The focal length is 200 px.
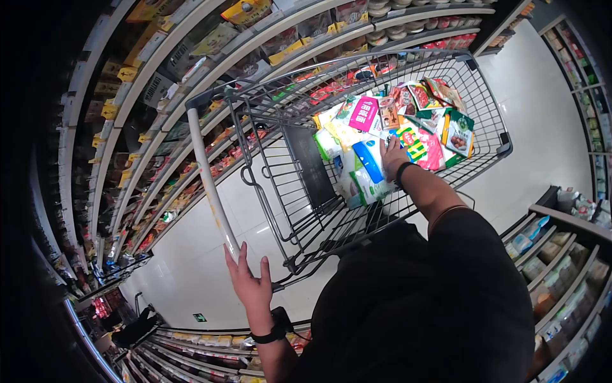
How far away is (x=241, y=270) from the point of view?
0.358 m

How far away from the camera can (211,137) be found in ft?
3.008

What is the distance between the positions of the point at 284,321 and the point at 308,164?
44.1 centimetres

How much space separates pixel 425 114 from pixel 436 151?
0.451ft

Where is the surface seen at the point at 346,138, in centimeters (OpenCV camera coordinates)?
(6.3, -20.8, 65.3)

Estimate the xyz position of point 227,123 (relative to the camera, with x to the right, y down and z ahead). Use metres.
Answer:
(-0.543, -0.405, 0.903)

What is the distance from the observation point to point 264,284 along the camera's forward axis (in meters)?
0.359

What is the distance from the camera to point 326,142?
0.699 m

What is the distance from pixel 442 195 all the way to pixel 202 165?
478 millimetres

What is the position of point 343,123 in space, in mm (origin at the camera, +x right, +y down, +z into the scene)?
(54, -260, 645)

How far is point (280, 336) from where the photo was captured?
343 millimetres

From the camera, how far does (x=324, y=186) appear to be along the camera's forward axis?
24.69 inches

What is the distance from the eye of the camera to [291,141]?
0.549 meters

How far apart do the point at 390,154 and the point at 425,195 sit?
27.0cm

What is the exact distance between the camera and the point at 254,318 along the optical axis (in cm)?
33.2

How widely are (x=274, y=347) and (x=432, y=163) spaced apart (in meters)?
0.720

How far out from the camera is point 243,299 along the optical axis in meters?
0.339

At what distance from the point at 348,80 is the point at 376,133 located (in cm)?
61.5
